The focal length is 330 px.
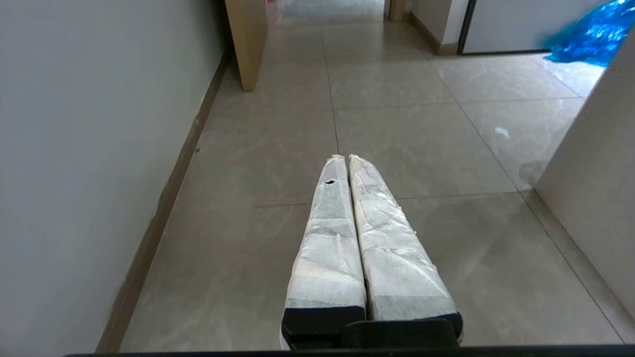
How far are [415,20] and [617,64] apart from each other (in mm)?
1782

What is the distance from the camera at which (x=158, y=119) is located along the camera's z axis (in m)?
1.10

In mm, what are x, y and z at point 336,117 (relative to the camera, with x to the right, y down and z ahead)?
(85, -282, 1536)

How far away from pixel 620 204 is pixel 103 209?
4.224 ft

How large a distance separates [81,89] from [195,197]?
0.52 metres

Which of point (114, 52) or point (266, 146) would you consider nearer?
point (114, 52)

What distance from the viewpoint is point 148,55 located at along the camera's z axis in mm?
1040

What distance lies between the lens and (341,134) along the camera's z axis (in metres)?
1.43

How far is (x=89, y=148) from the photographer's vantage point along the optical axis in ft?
2.46

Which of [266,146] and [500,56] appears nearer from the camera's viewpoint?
[266,146]

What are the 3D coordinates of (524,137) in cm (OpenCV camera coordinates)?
(87.4, -17.3, 137.7)

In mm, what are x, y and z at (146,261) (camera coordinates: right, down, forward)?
(-496, 241, 941)

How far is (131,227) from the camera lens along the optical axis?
895mm

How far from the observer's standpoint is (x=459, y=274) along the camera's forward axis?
3.004 feet

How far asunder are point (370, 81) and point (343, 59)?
1.088 ft

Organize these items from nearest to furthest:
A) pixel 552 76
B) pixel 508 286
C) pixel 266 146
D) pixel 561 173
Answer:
pixel 508 286 → pixel 561 173 → pixel 266 146 → pixel 552 76

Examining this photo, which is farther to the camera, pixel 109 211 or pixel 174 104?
pixel 174 104

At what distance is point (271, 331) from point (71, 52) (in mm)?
784

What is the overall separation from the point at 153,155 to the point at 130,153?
0.409 ft

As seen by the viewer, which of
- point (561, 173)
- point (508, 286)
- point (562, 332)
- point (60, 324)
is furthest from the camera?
point (561, 173)

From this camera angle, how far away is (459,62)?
194.3 centimetres

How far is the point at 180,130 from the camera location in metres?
1.27

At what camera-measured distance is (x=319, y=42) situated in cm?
225.3
